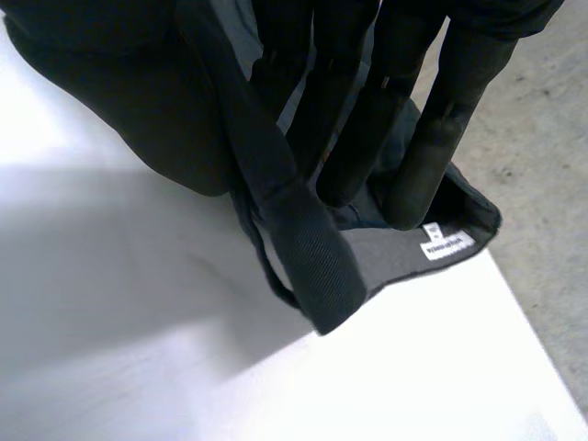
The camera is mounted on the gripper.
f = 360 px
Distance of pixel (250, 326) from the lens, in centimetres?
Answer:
18.0 centimetres
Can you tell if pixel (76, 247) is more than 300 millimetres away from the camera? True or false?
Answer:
false
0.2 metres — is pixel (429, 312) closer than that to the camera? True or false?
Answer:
false
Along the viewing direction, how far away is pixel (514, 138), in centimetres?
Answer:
53.0 centimetres
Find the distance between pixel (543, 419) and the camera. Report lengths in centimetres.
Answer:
38.2 centimetres
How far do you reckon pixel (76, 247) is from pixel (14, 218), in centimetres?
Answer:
2.4 centimetres
